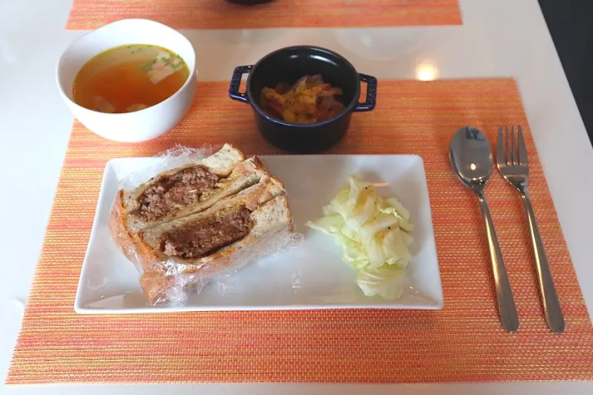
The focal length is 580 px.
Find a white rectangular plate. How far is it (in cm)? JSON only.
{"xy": [289, 266], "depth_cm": 46.3}
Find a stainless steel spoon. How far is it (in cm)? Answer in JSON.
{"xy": [477, 178], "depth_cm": 50.8}
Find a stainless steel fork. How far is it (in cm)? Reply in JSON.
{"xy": [518, 179], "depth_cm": 50.9}
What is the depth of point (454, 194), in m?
0.508
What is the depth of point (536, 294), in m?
0.456
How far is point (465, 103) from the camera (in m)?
0.562
